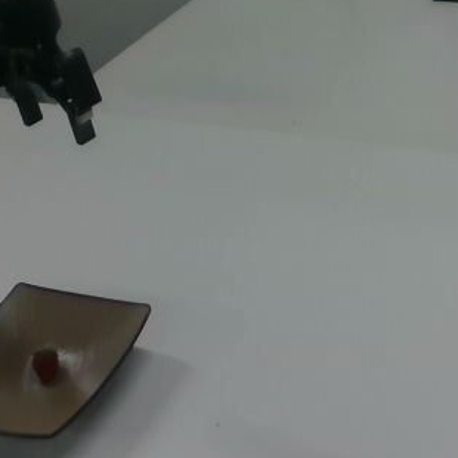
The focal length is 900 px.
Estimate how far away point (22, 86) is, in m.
0.965
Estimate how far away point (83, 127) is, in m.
0.912
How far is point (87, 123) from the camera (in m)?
0.915
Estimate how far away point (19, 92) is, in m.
0.963
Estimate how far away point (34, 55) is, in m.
0.887
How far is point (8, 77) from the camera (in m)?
0.935
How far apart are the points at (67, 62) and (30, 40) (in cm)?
4.3
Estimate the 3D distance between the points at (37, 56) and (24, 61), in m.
0.028
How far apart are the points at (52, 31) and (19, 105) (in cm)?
12.2
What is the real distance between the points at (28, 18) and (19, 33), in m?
0.017
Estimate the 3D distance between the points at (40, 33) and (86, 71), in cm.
5.6
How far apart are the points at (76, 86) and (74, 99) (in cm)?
1.4
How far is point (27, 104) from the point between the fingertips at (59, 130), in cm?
5.0
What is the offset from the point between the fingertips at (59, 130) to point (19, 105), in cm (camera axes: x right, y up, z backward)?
-4.4, 2.7, -0.6
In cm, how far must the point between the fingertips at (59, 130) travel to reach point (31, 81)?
6.6
